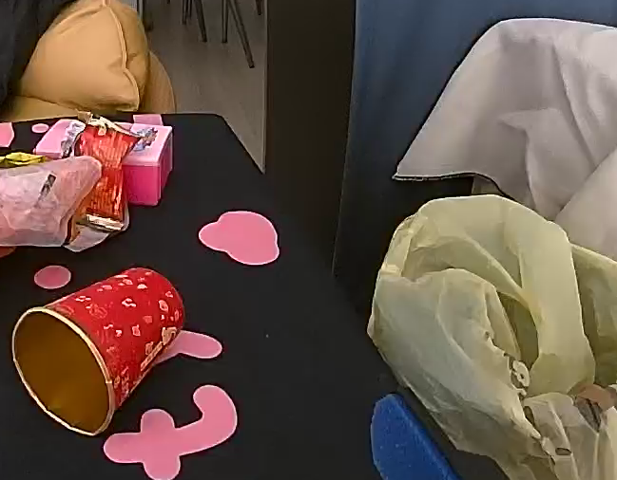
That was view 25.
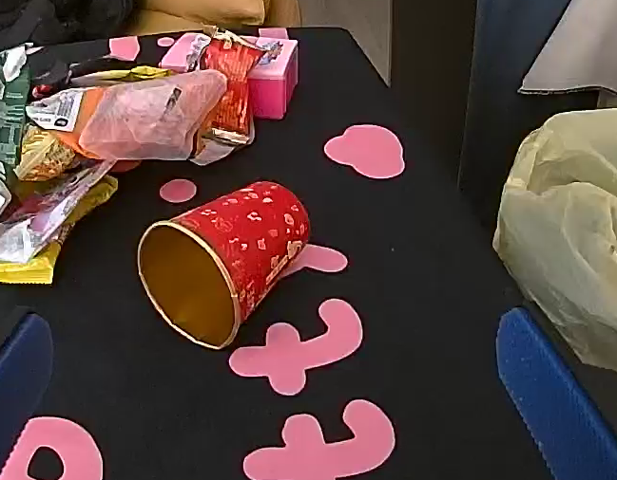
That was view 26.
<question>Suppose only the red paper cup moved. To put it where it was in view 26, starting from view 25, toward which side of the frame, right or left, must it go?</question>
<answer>right</answer>
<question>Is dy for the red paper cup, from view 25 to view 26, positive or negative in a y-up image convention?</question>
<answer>positive</answer>
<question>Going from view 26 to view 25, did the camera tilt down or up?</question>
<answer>up</answer>
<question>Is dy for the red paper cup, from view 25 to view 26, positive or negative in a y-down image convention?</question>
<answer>negative</answer>
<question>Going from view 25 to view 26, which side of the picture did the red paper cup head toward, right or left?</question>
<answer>right</answer>
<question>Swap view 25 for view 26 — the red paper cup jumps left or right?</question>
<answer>right</answer>
